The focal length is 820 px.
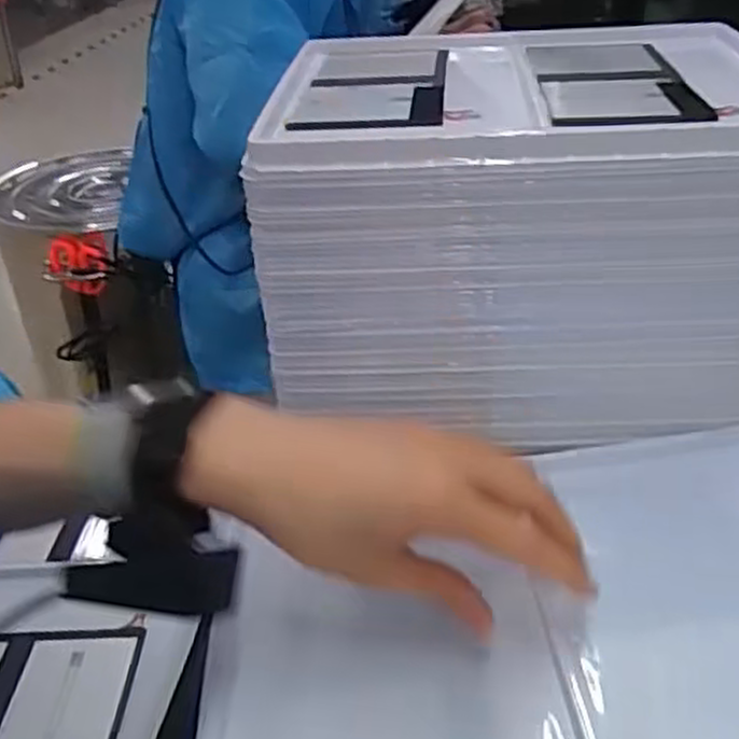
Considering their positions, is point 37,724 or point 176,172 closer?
point 37,724

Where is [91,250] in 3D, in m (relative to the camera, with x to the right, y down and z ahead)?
(-0.438, -0.195, 1.304)

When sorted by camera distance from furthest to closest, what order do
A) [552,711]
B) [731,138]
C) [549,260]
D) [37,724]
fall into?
[37,724] → [549,260] → [731,138] → [552,711]

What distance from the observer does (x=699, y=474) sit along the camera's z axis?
1.527 ft

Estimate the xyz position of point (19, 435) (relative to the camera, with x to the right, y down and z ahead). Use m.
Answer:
(-0.158, 0.028, 0.384)

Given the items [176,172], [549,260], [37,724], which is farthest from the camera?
[176,172]

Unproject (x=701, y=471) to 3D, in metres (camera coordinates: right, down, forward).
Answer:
(0.190, 0.056, 0.467)

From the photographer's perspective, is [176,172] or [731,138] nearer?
[731,138]

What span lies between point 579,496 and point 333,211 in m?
0.211

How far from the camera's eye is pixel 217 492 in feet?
1.168

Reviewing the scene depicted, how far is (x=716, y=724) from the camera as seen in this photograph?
1.168 ft

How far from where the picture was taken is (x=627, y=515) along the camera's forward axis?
454mm

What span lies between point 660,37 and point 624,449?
12.71 inches

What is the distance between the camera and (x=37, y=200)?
54.90 inches

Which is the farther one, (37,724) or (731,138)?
(37,724)

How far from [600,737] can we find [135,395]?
0.245 meters

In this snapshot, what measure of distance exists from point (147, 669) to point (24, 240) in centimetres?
97.3

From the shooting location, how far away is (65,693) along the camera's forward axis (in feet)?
1.911

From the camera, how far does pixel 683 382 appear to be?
0.481m

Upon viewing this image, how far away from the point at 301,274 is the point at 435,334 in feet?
0.282

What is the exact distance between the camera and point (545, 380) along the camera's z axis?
0.491 m

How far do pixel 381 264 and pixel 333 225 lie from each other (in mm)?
35

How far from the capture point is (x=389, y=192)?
429 mm
